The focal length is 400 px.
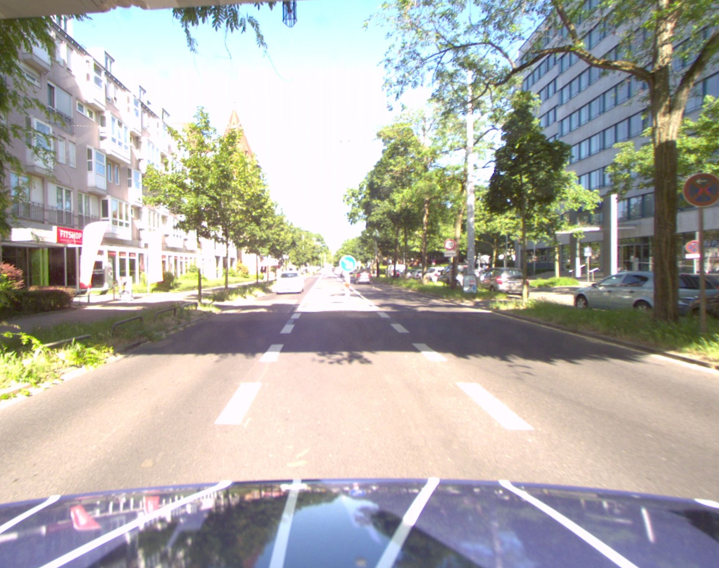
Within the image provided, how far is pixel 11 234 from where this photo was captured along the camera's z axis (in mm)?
5235

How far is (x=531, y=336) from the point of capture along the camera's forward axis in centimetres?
1078

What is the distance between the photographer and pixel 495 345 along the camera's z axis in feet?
30.7

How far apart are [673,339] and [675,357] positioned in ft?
2.24

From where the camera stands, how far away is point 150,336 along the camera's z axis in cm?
925

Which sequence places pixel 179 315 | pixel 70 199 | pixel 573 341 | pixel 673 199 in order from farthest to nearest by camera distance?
pixel 70 199
pixel 179 315
pixel 573 341
pixel 673 199

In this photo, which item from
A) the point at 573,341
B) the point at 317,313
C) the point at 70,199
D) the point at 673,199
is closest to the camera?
the point at 673,199

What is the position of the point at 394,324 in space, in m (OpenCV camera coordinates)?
(0.89, 1.19, 12.26)

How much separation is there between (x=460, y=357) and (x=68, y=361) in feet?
23.3

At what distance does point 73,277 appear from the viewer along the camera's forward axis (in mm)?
25707

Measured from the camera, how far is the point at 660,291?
361 inches

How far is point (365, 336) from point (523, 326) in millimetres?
5292

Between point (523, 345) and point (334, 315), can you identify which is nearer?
point (523, 345)

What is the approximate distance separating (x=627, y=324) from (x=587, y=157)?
147ft

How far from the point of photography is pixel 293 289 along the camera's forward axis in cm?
2559

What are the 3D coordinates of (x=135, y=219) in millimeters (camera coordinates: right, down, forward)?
(-17792, -5033, 29315)

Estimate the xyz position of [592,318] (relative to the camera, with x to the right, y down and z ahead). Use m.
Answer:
(5.75, 0.87, 11.43)

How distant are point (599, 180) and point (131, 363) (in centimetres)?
5031

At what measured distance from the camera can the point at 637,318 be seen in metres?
10.9

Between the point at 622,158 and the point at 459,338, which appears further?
the point at 622,158

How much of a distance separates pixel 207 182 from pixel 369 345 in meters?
8.88

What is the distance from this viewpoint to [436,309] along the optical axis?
1675 centimetres

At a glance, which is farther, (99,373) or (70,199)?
(70,199)
